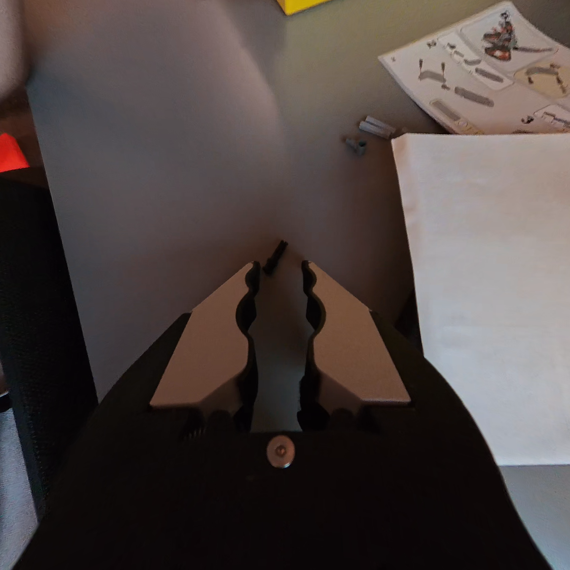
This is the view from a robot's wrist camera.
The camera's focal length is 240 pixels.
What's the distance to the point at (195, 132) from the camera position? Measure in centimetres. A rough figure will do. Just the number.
18
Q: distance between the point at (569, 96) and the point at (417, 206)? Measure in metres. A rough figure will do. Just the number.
0.16
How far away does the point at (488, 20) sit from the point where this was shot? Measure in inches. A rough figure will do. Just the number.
8
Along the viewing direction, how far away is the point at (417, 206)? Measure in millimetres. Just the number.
128
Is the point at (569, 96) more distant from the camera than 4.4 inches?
Yes.
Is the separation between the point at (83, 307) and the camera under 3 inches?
No.
